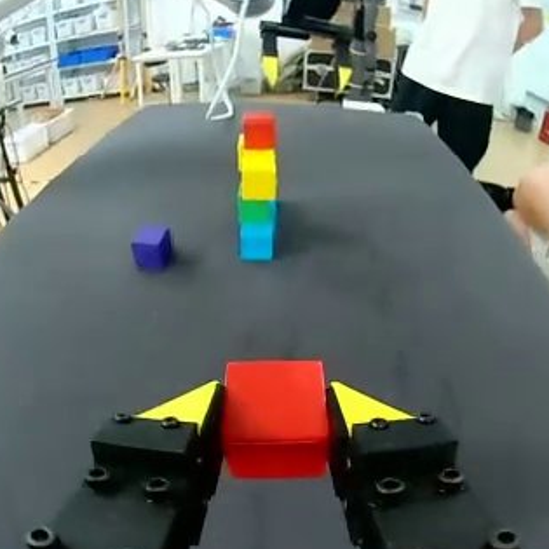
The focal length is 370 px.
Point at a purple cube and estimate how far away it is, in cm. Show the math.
Position in the image: (150, 248)
Edges: (151, 225), (151, 271)
Size in pixels = 271 - 225 = 46 px
Real size ~ 4.3 cm
Distance from the camera = focal length * real size / size in pixels = 370 * 4.3 / 46 = 34.6 cm
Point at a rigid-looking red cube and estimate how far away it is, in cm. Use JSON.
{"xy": [274, 401], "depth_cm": 10.0}
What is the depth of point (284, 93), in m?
3.947
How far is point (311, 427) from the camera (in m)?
0.093
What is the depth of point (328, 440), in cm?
9.1
